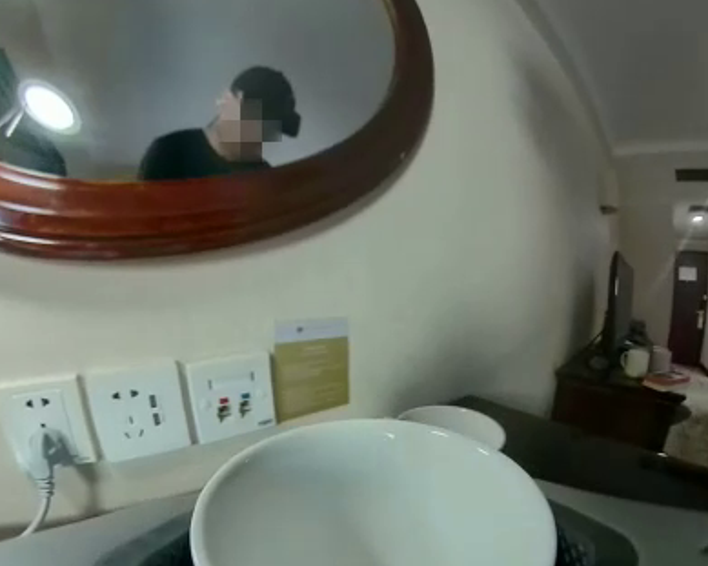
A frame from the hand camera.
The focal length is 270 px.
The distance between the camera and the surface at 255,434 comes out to 27.0cm.
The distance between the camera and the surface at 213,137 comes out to 25.9cm.
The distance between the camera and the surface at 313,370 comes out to 32.1cm.
